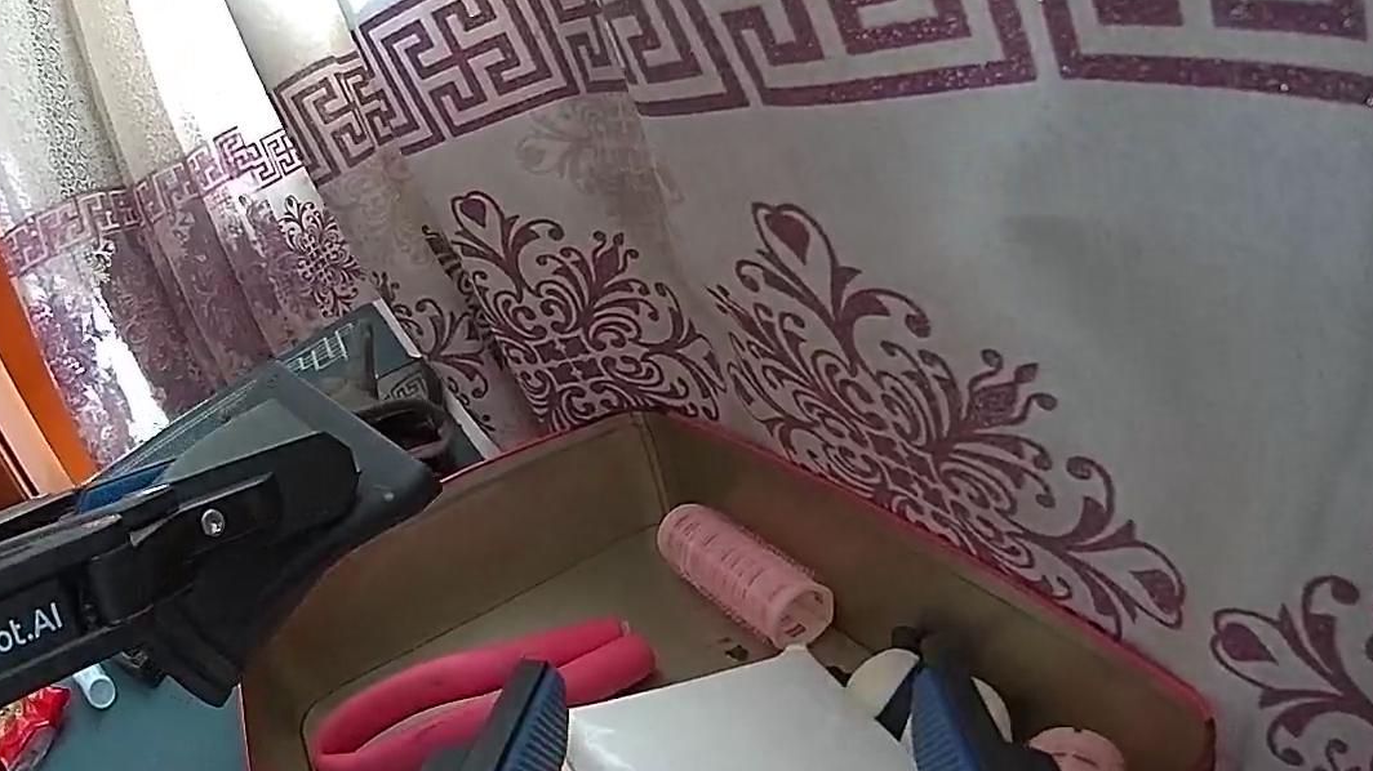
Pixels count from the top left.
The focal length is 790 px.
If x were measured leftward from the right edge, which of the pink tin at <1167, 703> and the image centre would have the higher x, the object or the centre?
The centre
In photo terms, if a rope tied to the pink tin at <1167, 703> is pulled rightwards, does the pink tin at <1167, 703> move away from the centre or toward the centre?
Away from the centre
